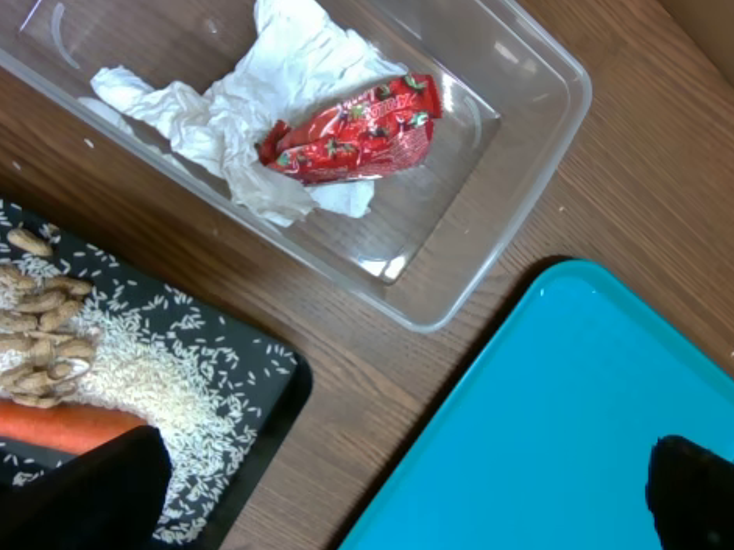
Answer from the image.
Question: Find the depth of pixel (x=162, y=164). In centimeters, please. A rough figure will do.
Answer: 27cm

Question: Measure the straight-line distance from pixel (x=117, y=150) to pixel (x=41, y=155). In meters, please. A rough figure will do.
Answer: 0.04m

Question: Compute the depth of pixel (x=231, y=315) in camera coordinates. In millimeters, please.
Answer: 367mm

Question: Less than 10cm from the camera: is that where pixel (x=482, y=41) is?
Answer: Nope

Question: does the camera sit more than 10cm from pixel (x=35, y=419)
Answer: Yep

